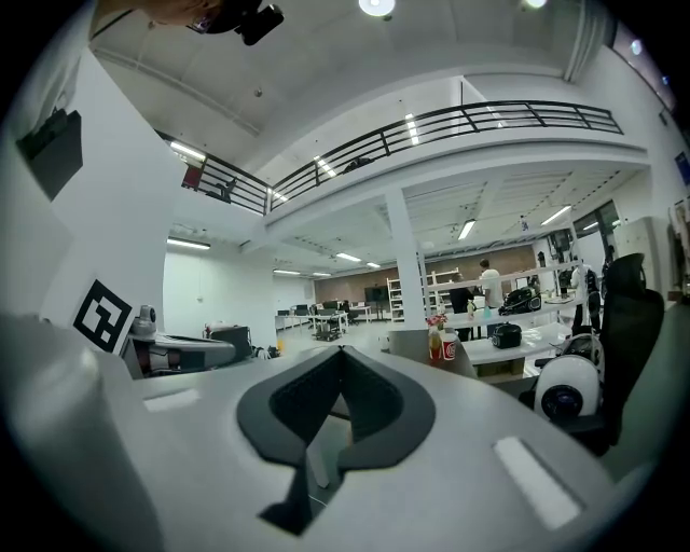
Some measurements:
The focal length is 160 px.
(1) Which one is less deep in the scene, the spot at (229, 339) or the spot at (390, 261)?
Solution: the spot at (229, 339)
(2) how far is it the spot at (375, 280) to the spot at (300, 218)
Roughly is fine.
Solution: about 439 centimetres
(3) quick q: the spot at (375, 280) farther from cam than the spot at (458, 166)?
Solution: yes
(4) Depth reading at the spot at (252, 354)? Roughly is fine.
Solution: about 296 centimetres
(5) When you look at this picture and think about how far things are from the camera, which would you say is nearer, the spot at (293, 287) or the spot at (300, 218)?
Solution: the spot at (300, 218)
